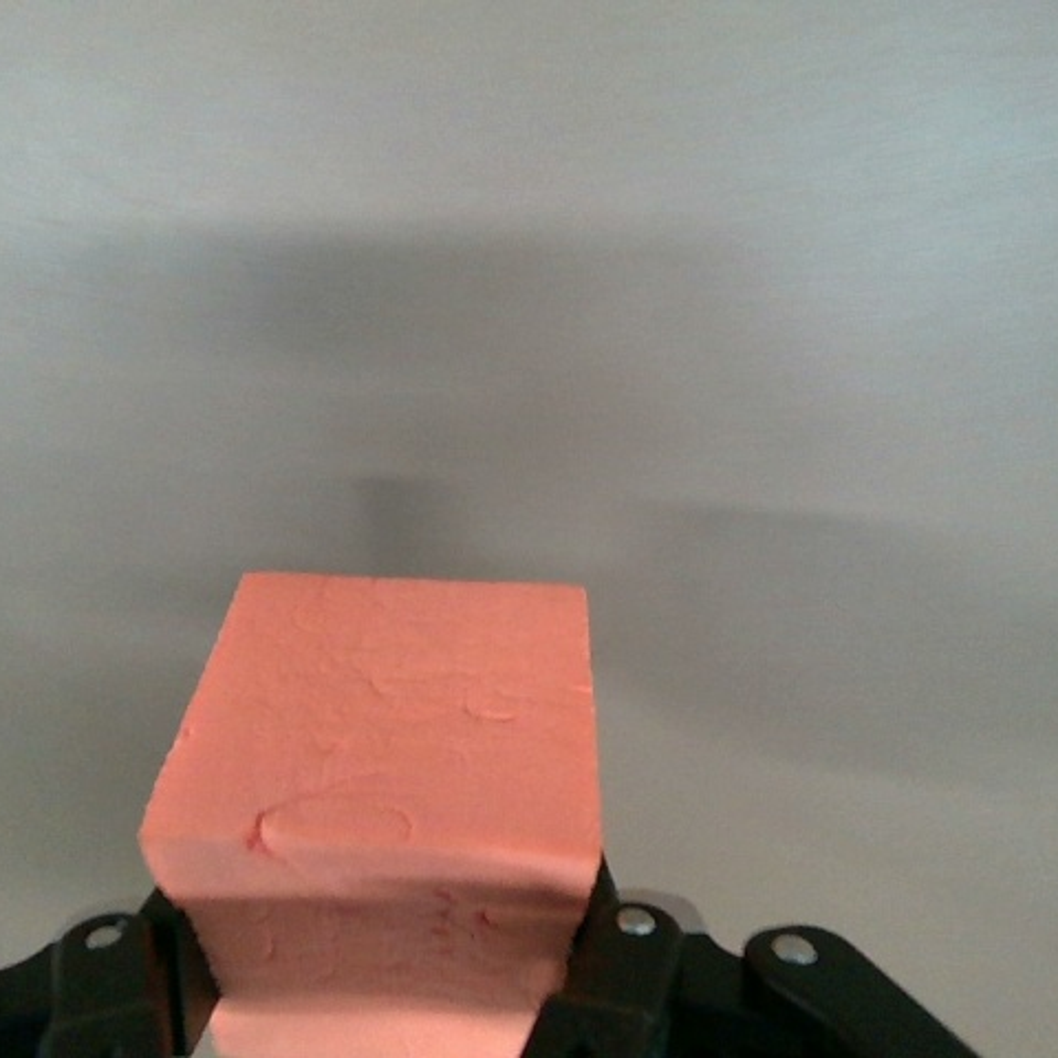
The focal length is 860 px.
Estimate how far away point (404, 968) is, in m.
0.121
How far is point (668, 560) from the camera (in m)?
0.253
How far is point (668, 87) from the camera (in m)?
0.213
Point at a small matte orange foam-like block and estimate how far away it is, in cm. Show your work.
Pixel: (373, 825)
Edges: (146, 815), (598, 815)
Size in the image = 598 - 146 = 452 px
Real size ~ 5.9 cm
Depth = focal length * real size / size in the image = 860 * 5.9 / 452 = 11.2 cm
